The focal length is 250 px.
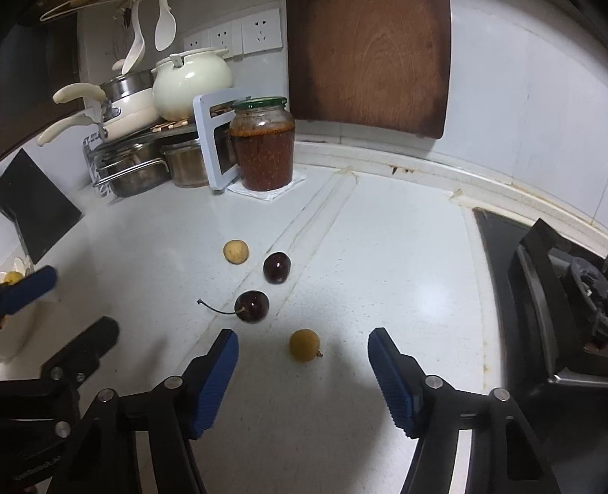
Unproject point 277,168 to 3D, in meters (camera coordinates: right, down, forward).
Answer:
(-0.041, -0.121, 0.373)

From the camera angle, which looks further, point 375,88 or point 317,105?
point 317,105

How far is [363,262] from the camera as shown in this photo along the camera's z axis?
0.844 feet

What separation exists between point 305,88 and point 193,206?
27.7cm

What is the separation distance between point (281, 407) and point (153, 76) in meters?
0.633

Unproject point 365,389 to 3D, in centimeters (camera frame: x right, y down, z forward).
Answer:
(4.4, 10.0, 15.3)

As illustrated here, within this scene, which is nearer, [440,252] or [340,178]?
[440,252]

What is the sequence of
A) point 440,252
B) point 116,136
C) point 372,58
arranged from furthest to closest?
1. point 116,136
2. point 372,58
3. point 440,252

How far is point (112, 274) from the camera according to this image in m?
0.258

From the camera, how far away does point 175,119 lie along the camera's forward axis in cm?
36.7

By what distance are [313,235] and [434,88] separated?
0.298 meters

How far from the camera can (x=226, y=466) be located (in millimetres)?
108

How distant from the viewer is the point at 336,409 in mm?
142

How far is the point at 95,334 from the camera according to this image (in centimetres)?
8.6

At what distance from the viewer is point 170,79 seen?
0.311 m

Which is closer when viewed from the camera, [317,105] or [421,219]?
[421,219]

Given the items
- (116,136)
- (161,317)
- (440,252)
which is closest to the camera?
(161,317)

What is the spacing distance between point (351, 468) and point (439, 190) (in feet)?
1.415

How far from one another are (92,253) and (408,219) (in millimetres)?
485

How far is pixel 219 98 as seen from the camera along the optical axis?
32.6cm

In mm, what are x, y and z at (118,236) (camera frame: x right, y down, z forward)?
(-303, -23, 329)

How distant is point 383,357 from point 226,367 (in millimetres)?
62

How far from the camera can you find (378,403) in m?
0.143
